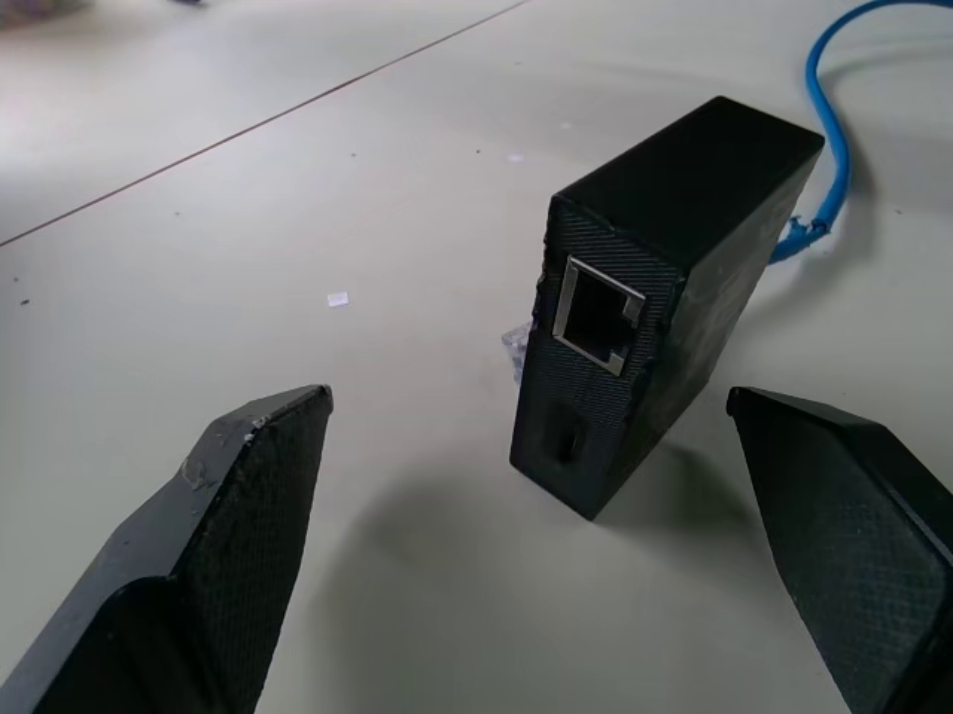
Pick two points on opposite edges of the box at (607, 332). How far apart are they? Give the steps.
Actual size ≈ 7.7 cm
Endpoints: (534, 480), (725, 99)
Apparent size = √((725 - 534)² + (480 - 99)²) = 426 px
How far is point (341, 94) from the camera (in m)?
0.23
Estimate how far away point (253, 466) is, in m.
0.07
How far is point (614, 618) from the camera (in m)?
0.09
